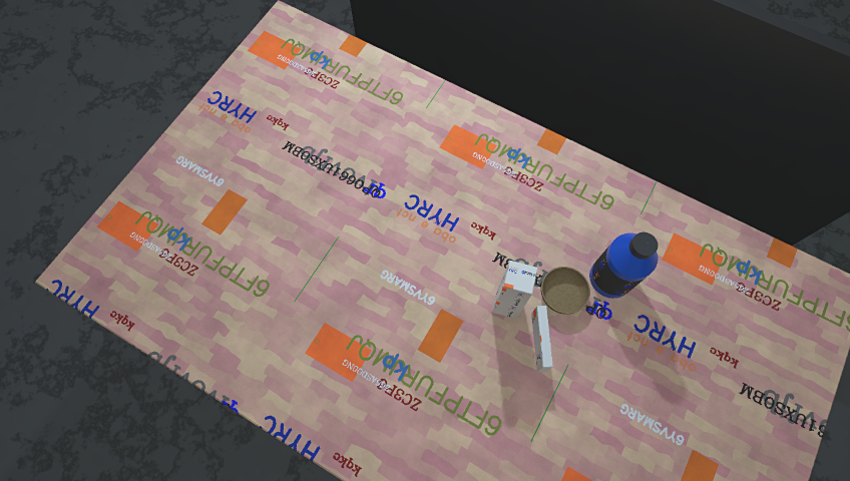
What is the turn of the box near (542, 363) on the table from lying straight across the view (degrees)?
88
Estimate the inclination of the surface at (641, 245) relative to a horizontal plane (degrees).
1
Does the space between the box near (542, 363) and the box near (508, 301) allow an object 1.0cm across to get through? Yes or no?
Yes.
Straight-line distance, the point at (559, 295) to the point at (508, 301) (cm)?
10.9
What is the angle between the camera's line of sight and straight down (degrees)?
21
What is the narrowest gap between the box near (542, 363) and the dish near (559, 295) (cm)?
0.9
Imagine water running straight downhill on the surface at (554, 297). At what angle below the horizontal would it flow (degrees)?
0
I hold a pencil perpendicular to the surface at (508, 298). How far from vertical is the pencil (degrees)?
90
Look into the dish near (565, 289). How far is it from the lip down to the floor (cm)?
1.9
